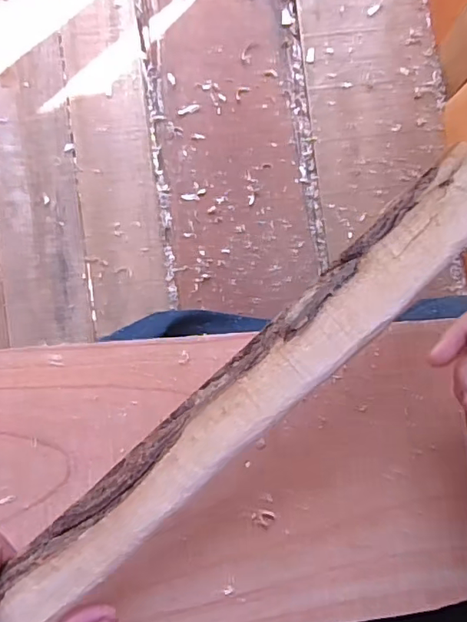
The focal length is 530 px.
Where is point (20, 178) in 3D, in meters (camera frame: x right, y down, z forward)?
(-0.234, -0.146, 0.606)

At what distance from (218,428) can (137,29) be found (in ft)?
1.69

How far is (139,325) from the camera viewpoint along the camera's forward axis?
549mm

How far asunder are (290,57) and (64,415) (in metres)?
0.48

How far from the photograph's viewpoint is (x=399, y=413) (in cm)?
37.3

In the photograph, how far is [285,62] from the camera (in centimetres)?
61.5

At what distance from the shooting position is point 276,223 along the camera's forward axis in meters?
0.60

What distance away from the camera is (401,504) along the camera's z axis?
36.7 cm

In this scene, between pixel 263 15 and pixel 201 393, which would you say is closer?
pixel 201 393

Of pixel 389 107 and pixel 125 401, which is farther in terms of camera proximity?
pixel 389 107

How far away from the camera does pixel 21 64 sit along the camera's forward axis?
2.001 ft

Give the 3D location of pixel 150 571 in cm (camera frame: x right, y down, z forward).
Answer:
(-5.4, 17.1, 35.1)

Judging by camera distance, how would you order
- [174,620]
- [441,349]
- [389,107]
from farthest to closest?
[389,107] > [174,620] > [441,349]

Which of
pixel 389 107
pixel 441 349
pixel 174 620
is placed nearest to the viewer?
pixel 441 349

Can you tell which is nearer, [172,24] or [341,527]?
[341,527]

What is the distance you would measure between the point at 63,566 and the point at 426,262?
10.09 inches

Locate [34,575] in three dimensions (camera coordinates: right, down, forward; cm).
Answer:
(-10.8, 14.4, 29.6)

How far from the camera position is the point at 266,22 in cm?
61.8

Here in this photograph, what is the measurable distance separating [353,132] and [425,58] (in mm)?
118

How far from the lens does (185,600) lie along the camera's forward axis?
35.3 cm

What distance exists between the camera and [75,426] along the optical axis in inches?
14.10

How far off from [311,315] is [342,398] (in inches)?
4.20

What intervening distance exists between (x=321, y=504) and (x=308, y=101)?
17.58 inches
